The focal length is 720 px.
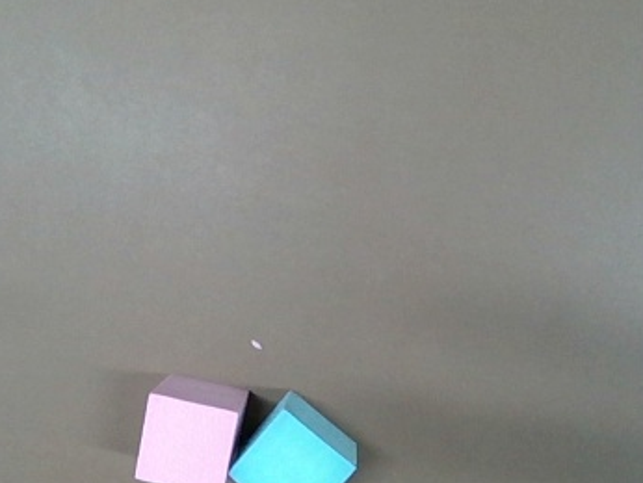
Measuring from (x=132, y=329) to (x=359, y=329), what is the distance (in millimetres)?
165

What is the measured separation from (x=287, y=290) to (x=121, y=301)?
12.2cm

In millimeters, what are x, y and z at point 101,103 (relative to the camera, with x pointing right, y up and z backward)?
(-158, 99, -511)

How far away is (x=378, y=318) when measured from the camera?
51.4 cm

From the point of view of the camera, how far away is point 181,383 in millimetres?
501

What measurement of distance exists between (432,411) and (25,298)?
0.309 m

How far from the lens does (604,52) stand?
0.504 metres

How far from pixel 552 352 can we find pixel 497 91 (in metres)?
0.185

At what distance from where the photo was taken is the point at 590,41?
504 mm

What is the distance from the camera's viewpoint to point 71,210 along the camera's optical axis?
51.4 cm

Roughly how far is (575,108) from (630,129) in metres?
0.040

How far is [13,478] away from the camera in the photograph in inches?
20.61

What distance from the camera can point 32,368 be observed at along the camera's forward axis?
520mm

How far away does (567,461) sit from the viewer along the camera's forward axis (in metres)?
0.517

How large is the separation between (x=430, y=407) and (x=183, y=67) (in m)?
0.299

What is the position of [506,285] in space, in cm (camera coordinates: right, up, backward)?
(12.8, -3.1, -51.2)

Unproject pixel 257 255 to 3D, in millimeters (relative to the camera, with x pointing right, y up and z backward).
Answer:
(-46, -10, -514)

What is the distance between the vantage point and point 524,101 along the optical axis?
50.6cm
